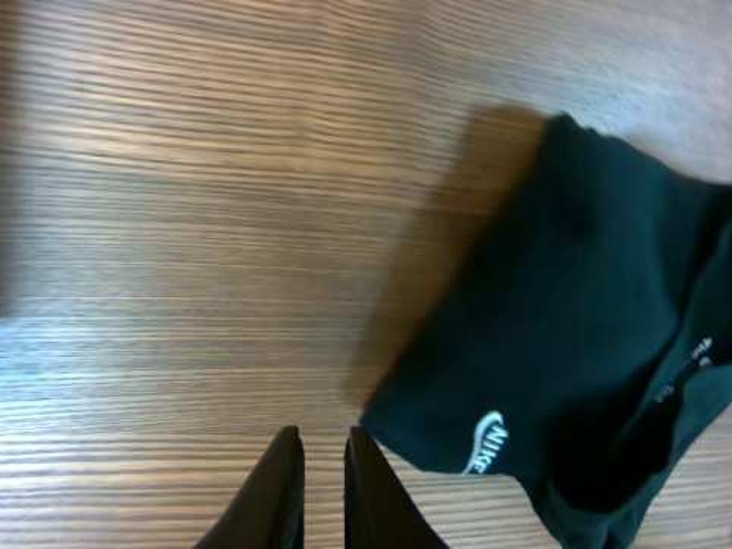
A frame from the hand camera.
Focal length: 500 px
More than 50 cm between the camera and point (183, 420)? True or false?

false

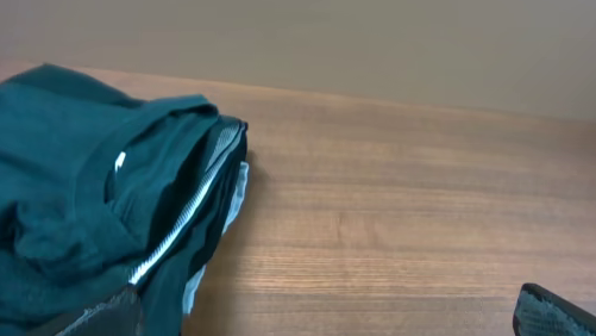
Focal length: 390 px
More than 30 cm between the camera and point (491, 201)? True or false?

true

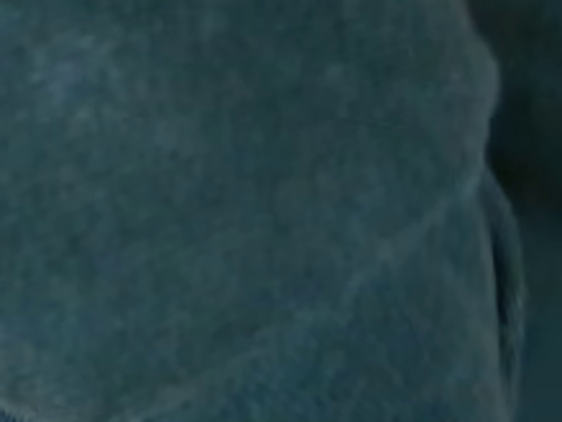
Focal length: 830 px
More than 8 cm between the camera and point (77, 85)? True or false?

true

